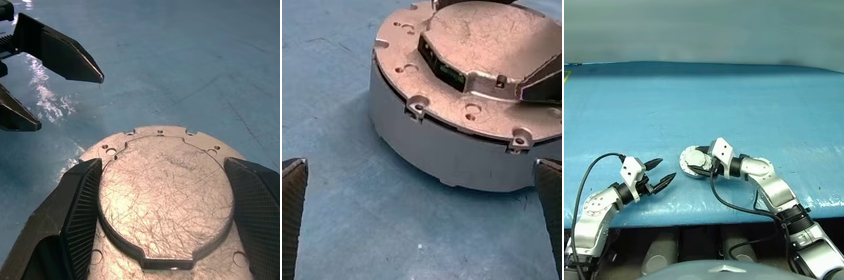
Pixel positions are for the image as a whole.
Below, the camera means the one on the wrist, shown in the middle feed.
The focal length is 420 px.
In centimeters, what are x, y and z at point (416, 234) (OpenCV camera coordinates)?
(-0.2, 3.3, 14.5)

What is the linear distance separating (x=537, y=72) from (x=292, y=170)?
0.284 feet

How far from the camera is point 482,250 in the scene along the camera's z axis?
0.146 meters

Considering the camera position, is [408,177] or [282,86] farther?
[282,86]

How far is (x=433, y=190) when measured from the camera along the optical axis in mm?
160

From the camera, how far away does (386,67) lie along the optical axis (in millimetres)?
151

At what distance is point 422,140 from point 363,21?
0.131 meters

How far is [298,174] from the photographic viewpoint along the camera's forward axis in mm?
101

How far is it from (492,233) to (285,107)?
0.101 m

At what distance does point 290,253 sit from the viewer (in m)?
0.092

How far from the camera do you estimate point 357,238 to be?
138 millimetres

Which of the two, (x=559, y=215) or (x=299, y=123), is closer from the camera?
(x=559, y=215)

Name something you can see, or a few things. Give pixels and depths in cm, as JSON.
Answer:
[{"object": "plain pale-grey lid", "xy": [500, 41], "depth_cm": 15.8}]

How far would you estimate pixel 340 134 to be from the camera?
0.173 m

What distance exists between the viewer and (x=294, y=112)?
17.8cm

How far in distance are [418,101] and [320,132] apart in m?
0.051

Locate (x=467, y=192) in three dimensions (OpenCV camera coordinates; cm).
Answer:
(1.7, 2.0, 16.3)
